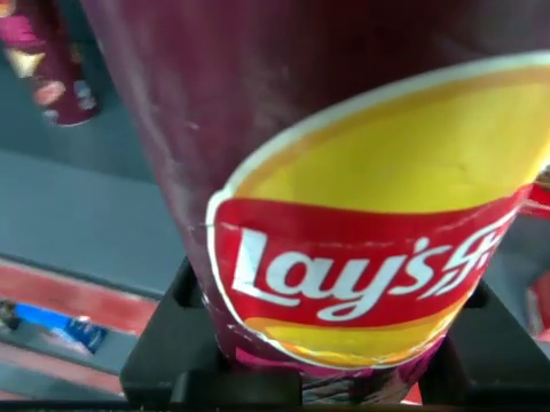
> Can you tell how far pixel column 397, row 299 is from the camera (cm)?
5.5 centimetres
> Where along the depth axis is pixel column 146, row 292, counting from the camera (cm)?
31.8 centimetres
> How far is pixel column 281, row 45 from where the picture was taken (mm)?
35 millimetres
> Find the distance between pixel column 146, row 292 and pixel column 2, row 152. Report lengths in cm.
25.6 centimetres
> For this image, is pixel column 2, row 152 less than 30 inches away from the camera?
yes
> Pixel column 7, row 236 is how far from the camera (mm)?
360 millimetres
